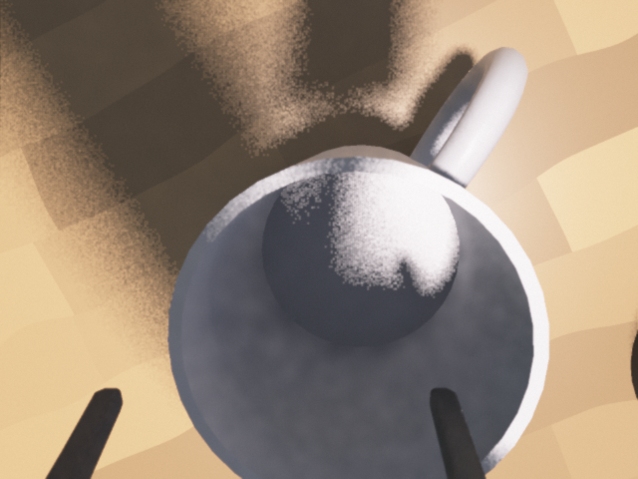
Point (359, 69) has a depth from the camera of 20.9 cm.
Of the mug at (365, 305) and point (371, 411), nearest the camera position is point (371, 411).
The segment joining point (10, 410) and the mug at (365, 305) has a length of 16.1 cm.
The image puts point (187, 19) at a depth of 21.1 cm.
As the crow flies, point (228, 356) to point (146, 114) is 11.0 cm.
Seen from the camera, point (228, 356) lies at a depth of 15.5 cm.
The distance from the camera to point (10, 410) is 24.7 cm.
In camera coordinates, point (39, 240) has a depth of 23.1 cm.
